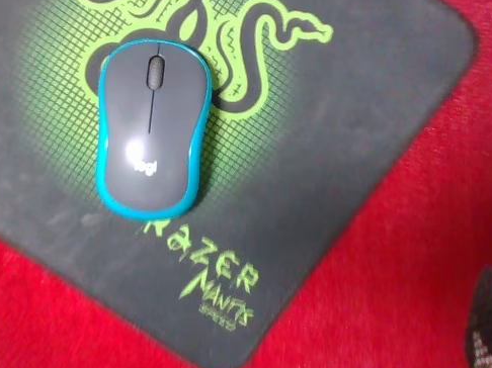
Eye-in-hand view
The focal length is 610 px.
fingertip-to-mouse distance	19.7 centimeters
